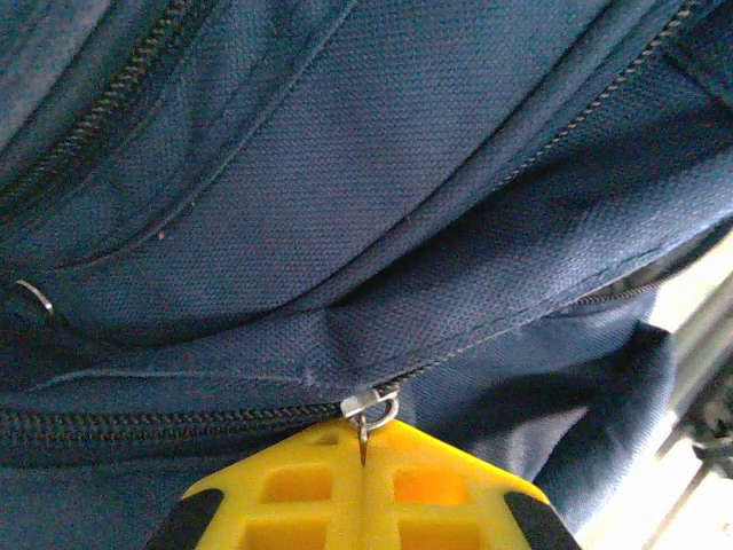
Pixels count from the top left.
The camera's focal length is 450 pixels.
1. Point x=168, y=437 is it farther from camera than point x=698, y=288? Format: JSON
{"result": false}
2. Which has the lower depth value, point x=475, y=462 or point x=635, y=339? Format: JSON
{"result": "point x=475, y=462"}
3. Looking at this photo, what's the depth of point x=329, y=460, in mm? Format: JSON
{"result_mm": 73}
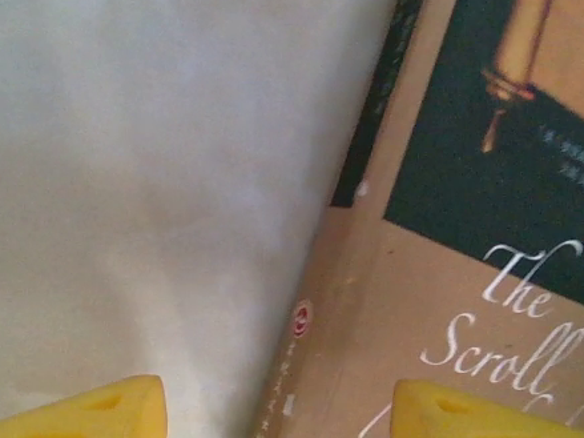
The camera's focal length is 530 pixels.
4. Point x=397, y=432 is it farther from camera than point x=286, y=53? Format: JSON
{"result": false}
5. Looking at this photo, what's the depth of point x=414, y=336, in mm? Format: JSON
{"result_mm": 109}
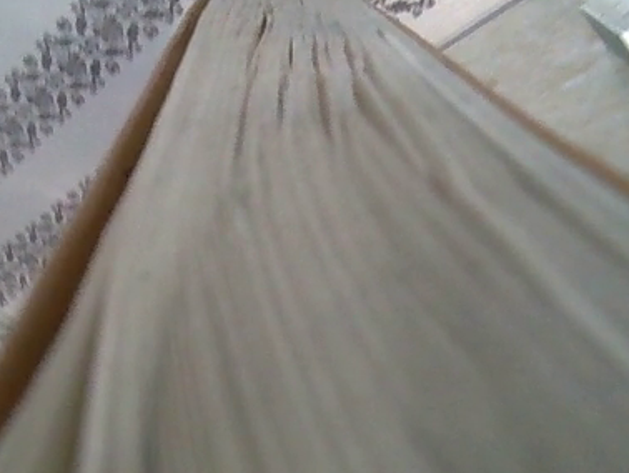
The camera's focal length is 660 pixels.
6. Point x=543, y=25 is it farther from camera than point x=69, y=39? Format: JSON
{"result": false}
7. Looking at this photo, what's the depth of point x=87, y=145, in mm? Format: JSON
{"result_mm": 728}
